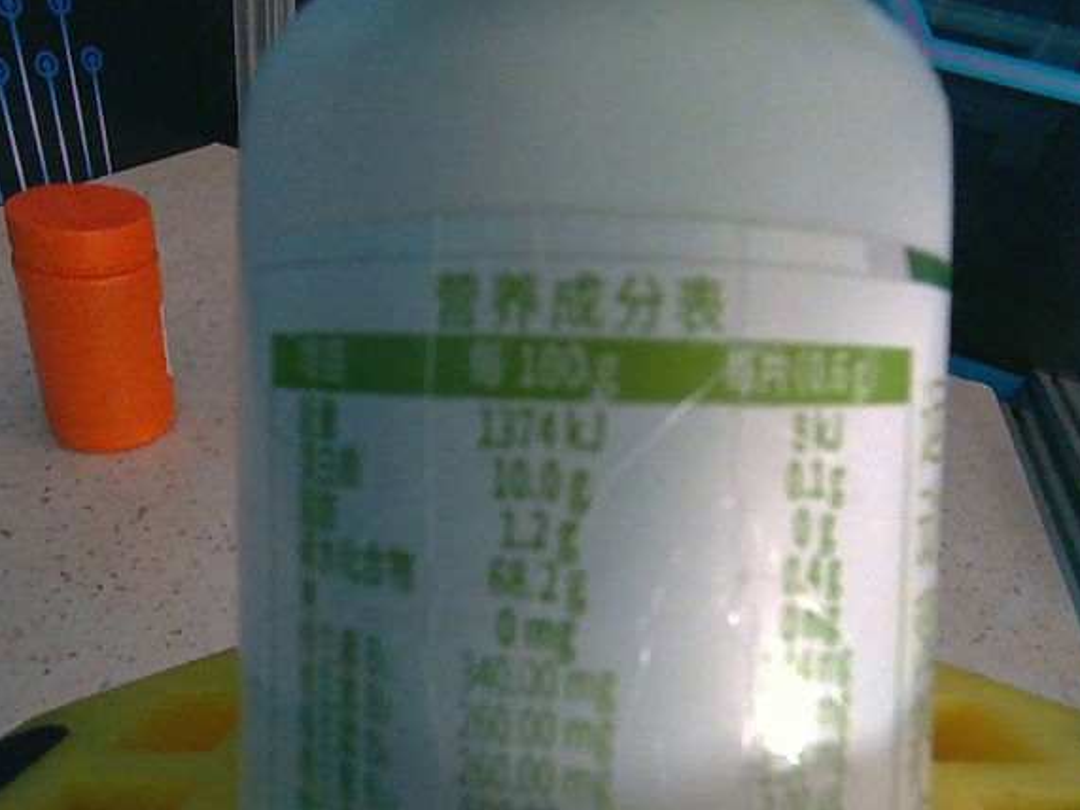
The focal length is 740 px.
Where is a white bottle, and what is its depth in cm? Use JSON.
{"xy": [589, 409], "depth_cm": 4.6}
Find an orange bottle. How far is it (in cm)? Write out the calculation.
Position in the image: (87, 324)
Endpoints: (73, 184), (119, 451)
Size in pixels = √((119 - 73)² + (451 - 184)²) = 271 px
Physical size ≈ 11.7 cm
Distance from the camera = focal length × physical size / size in pixels = 740 × 11.7 / 271 = 31.9 cm
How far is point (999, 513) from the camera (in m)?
0.425
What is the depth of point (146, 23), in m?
0.566
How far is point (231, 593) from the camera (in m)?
0.285
